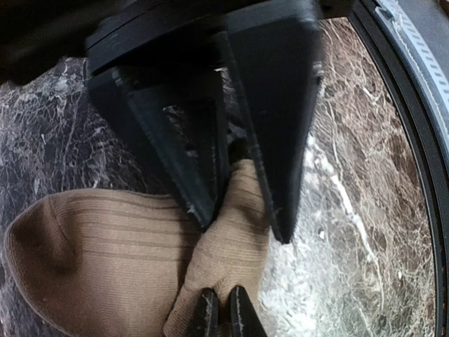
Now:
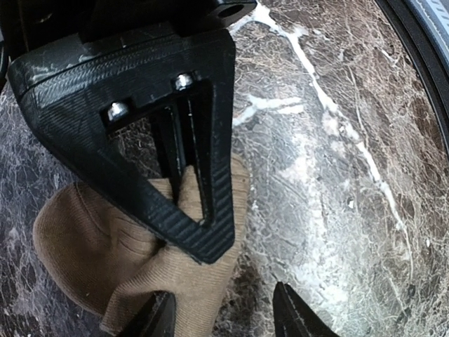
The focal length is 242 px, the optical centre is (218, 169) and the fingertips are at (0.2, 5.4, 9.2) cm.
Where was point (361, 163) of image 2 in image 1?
[334, 195]
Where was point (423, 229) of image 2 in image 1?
[395, 261]
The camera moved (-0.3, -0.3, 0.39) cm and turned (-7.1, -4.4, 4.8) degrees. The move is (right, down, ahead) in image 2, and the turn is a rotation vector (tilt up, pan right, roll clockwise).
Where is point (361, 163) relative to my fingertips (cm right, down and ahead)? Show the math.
Match in image 1: (334, 195)
Lens distortion: too large to triangulate
Estimated depth ≈ 11.8 cm
Right of the camera ≈ 7.9 cm
Down from the camera ≈ -0.4 cm
Offset = (right, down, depth) - fingertips = (7.9, -0.4, 11.8) - (0.2, 5.4, 9.2) = (7.7, -5.8, 2.6) cm
Between the fingers? no
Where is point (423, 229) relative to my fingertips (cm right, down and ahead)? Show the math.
Match in image 1: (395, 261)
Lens distortion: too large to triangulate
Estimated depth ≈ 11.1 cm
Right of the camera ≈ 13.0 cm
Down from the camera ≈ 3.8 cm
Offset = (right, down, depth) - fingertips = (13.0, 3.8, 11.1) - (0.2, 5.4, 9.2) = (12.8, -1.6, 1.9) cm
Between the fingers? no
